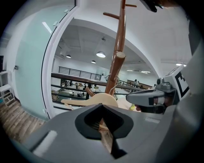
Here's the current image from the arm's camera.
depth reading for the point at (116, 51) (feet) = 0.5
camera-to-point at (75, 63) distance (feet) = 20.0
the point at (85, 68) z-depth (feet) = 21.8
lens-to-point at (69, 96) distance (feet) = 2.9
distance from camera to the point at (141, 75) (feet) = 18.8
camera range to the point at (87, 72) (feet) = 22.3
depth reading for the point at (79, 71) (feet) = 21.4
